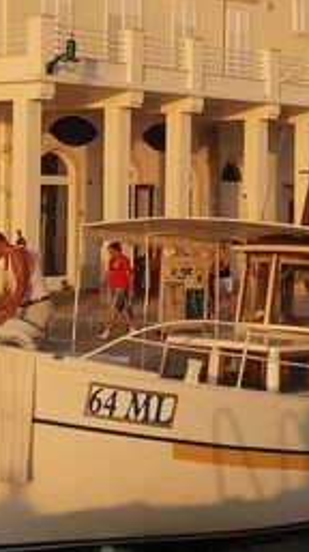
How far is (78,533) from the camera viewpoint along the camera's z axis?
13.7 meters

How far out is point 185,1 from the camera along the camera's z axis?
34.9m

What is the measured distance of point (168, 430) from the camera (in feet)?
44.7

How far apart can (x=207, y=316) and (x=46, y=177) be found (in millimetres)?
13247

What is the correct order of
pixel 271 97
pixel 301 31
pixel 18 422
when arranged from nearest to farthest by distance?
1. pixel 18 422
2. pixel 271 97
3. pixel 301 31

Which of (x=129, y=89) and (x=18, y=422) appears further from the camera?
(x=129, y=89)

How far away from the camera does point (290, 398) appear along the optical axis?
1439 centimetres

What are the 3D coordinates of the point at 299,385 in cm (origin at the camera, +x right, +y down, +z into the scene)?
(159, 119, 1571)

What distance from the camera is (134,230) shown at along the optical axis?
16465 mm

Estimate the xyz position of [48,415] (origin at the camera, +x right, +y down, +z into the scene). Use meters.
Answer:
(-0.99, 1.29, 13.37)

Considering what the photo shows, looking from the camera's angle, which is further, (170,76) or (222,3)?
(222,3)

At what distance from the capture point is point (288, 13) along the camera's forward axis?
127 ft

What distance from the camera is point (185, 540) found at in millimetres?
14160

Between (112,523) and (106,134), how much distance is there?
16886mm

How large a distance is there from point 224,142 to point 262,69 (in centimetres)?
380

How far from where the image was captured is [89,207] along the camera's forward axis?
109ft

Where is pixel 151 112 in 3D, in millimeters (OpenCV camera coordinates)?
(-74, -3808, 33018)

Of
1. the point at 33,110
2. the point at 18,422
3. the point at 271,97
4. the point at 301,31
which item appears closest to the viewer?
the point at 18,422

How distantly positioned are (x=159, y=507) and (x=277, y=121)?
22.5 meters

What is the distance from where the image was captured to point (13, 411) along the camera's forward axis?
526 inches

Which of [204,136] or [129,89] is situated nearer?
[129,89]

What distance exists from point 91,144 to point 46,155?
1.25m

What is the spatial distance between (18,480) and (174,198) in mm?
17521
